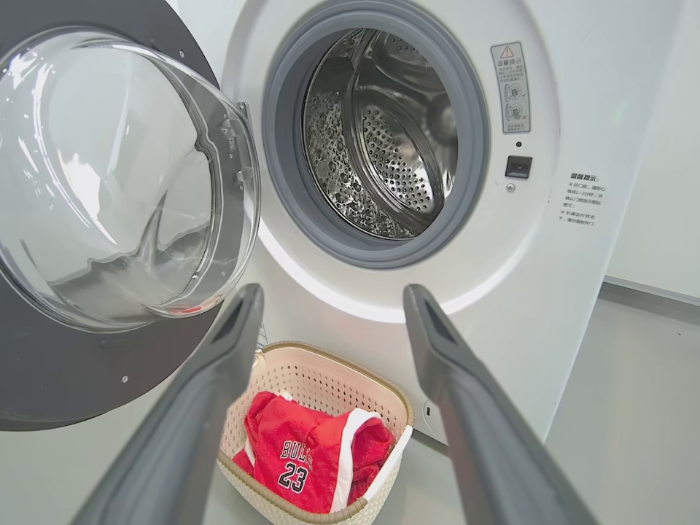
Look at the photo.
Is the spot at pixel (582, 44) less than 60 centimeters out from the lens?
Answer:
yes
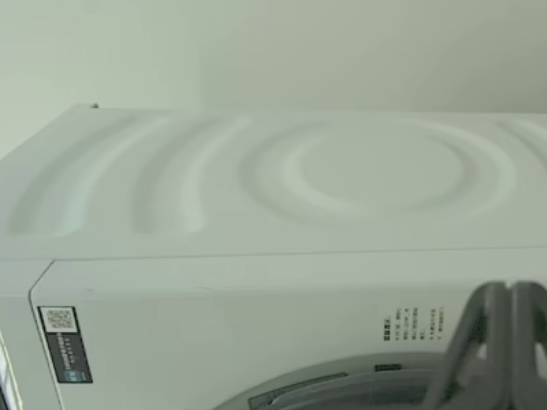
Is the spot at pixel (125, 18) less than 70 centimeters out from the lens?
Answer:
no
